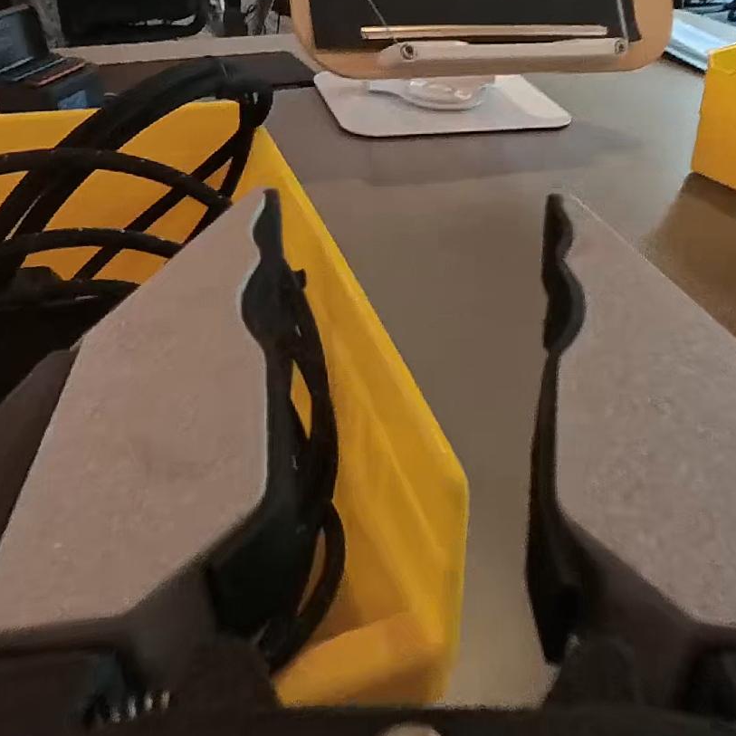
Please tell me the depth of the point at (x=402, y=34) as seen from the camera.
That's 517 mm.
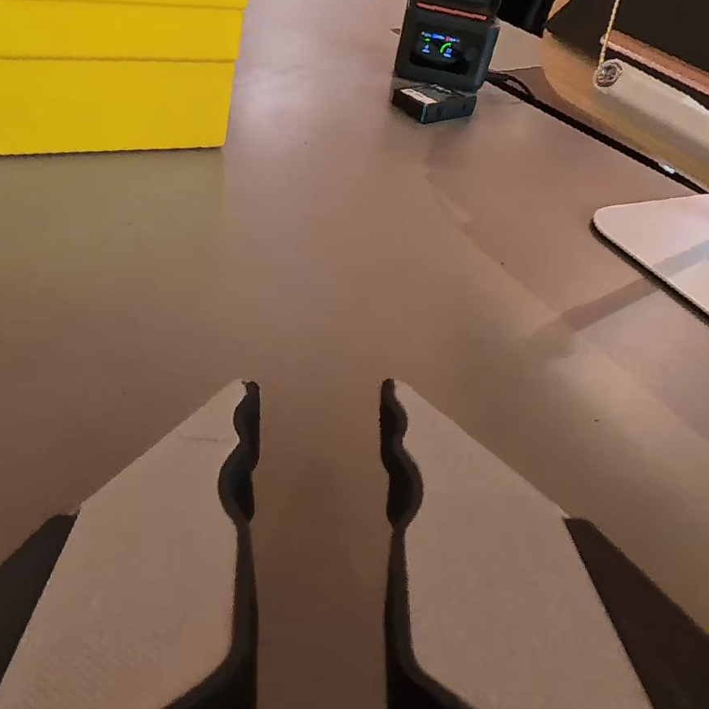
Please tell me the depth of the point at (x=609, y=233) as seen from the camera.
That's 423 mm.
